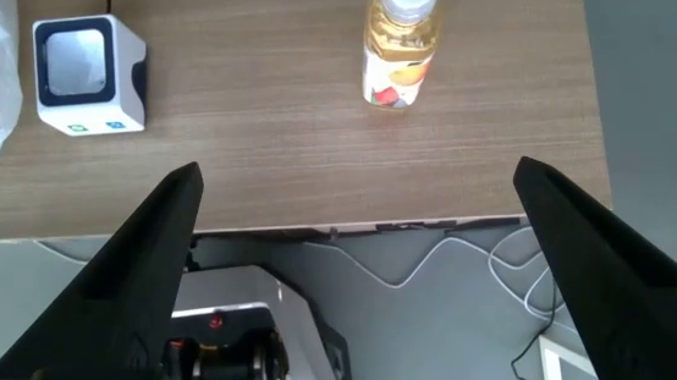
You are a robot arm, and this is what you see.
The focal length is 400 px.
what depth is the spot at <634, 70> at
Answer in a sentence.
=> Seen from the camera, the spot at <634, 70> lies at a depth of 118.4 cm.
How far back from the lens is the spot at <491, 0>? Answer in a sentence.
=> The range from the camera to the spot at <491, 0> is 44.5 cm.
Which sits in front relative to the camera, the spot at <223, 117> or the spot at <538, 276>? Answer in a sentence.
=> Of the spot at <223, 117> and the spot at <538, 276>, the shallower in depth is the spot at <223, 117>.
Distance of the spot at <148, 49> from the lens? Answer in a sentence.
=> Looking through the camera, the spot at <148, 49> is about 45.0 cm away.
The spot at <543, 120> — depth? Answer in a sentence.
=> In camera coordinates, the spot at <543, 120> has a depth of 42.1 cm.
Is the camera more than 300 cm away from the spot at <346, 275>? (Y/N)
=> N
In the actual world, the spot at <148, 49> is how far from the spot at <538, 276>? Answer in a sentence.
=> The 3D distance between the spot at <148, 49> and the spot at <538, 276> comes to 109.6 cm.
